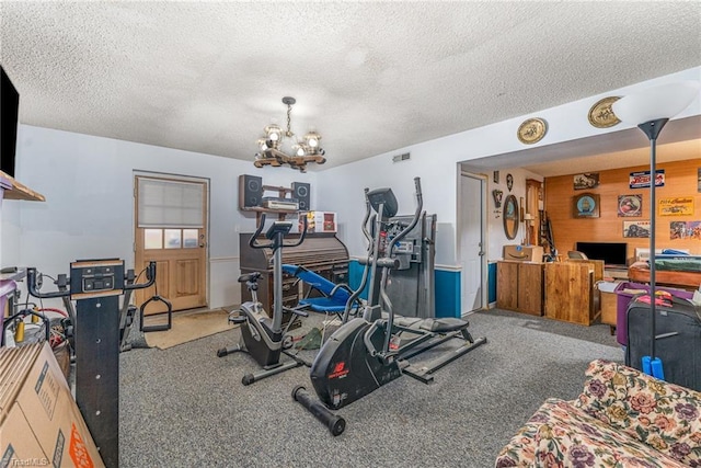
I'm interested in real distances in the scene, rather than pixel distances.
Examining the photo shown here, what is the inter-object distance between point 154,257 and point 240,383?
2.91 metres

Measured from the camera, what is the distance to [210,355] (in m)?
3.09

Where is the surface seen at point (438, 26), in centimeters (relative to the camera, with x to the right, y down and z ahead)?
(55, -129, 189)

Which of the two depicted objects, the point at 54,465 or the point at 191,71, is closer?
the point at 54,465

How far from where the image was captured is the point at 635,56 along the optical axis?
221 centimetres

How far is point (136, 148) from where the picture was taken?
4.29m

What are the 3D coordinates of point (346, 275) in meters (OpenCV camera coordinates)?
(-0.07, 0.72, 5.25)

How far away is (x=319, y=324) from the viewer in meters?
4.12

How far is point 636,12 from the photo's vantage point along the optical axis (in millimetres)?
1776

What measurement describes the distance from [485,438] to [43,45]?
3.85 meters

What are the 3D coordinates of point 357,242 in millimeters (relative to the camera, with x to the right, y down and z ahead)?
(128, 158, 5438)

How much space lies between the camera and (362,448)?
1784 mm

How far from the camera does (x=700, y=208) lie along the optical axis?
199 inches

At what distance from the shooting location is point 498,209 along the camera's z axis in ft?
17.2

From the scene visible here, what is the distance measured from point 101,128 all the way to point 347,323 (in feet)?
12.7

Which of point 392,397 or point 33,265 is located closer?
point 392,397

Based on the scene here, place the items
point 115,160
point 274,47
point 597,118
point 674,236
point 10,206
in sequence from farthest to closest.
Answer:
point 674,236 → point 115,160 → point 10,206 → point 597,118 → point 274,47

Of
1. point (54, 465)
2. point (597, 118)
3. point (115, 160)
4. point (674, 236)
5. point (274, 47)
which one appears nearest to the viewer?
point (54, 465)

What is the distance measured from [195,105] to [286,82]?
3.73ft

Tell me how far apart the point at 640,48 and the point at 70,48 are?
13.0 ft

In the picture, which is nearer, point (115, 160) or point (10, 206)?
point (10, 206)

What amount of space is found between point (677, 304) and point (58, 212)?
6.23 metres

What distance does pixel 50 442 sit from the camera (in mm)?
963
